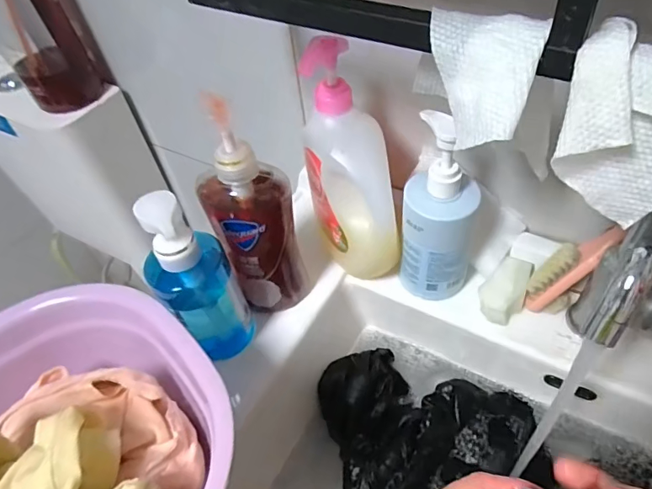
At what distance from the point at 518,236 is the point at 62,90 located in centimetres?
65.0

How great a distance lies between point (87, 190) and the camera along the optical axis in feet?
2.679

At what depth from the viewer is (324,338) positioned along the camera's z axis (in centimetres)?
53.8

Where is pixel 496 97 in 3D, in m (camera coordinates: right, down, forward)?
(0.104, -0.089, 0.276)

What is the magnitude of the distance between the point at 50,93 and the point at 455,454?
2.322ft

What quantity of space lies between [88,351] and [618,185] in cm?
46.7

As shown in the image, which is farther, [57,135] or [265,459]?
[57,135]

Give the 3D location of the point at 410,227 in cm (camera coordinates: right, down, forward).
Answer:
(8.4, -1.6, 45.3)

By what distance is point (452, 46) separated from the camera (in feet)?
0.946

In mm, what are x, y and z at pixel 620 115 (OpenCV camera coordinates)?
(162, -71, 244)

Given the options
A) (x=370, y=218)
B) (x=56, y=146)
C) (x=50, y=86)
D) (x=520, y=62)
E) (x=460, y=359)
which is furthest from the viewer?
(x=56, y=146)

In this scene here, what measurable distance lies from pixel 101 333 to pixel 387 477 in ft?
1.016

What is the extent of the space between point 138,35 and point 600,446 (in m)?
0.804

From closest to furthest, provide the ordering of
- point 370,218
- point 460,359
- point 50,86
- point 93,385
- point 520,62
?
point 520,62 → point 93,385 → point 370,218 → point 460,359 → point 50,86

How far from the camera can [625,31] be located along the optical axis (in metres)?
0.243

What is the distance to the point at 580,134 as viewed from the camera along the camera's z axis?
0.828ft

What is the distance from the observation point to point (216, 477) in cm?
31.3

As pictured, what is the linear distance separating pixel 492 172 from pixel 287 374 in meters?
0.307

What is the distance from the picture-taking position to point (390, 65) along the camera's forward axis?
494 millimetres

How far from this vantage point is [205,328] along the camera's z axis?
495 mm

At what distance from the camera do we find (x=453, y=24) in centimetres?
28.7

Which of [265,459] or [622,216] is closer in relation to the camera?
[622,216]

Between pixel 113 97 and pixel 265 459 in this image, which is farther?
pixel 113 97
